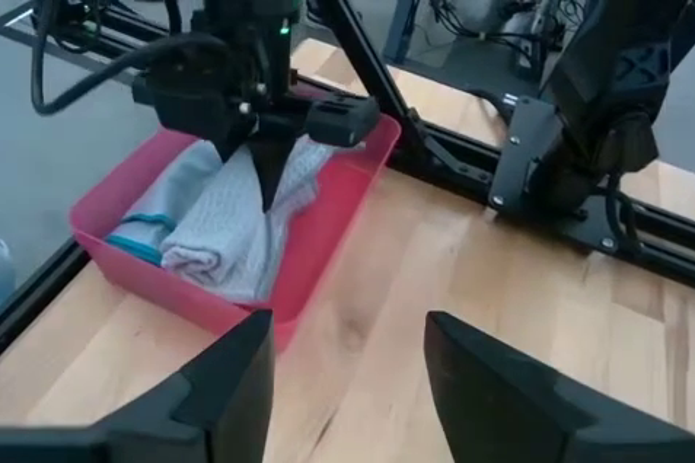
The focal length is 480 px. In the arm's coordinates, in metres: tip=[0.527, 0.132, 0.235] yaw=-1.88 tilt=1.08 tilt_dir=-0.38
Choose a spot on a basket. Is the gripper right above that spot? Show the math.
Basket: at (312, 240)
Going straight down, the gripper lands: below the image
Gap right in the image ~ 0.029 m
Gap up in the image ~ 0.238 m
Image right, in the arm's axes = (cos(yaw), sin(yaw)) = (cos(-1.88), sin(-1.88)) = (-0.304, -0.953)
Image up, in the arm's axes = (-sin(yaw), cos(yaw)) = (0.953, -0.304)
Move = gap right * image right + gap up * image up = 0.029 * (-0.304, -0.953) + 0.238 * (0.953, -0.304) = (0.218, -0.100) m
Goal = tip + move = (0.527, 0.132) + (0.218, -0.100) = (0.745, 0.032) m
Distance to move = sqrt(0.218**2 + (-0.100)**2) = 0.240 m
Lined up (within 0.02 m)? 0.240 >= 0.02, so no
